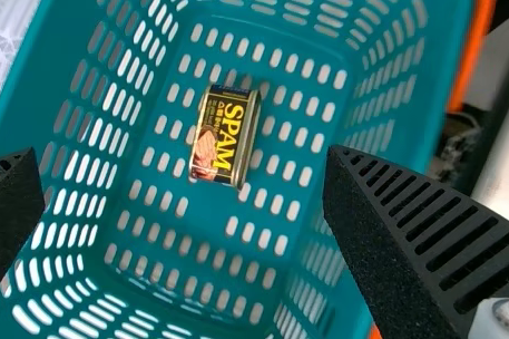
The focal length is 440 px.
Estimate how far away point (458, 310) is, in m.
0.072
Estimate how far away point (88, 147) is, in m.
0.387
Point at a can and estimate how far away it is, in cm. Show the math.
Location: (226, 127)
Endpoints: (216, 180), (233, 88)
Size in the image = √((233 − 216)² + (180 − 88)²) = 94 px
Actual size ≈ 9.1 cm
Depth = focal length × actual size / size in the image = 440 × 9.1 / 94 = 42.6 cm
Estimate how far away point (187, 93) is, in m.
0.479
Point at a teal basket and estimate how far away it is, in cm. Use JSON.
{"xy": [167, 299], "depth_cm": 44.7}
